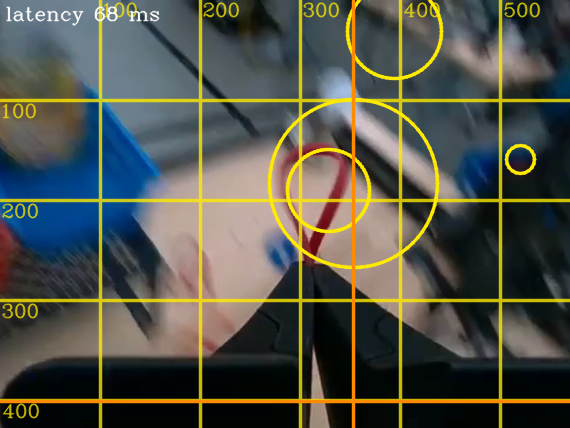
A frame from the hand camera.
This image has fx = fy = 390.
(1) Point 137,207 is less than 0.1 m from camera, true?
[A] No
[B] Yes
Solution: [A] No
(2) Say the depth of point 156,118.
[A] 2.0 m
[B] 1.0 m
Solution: [A] 2.0 m
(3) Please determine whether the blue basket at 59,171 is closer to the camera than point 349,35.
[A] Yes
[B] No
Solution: [A] Yes
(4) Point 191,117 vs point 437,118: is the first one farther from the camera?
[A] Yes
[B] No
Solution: [B] No
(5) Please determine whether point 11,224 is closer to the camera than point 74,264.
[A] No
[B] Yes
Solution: [B] Yes
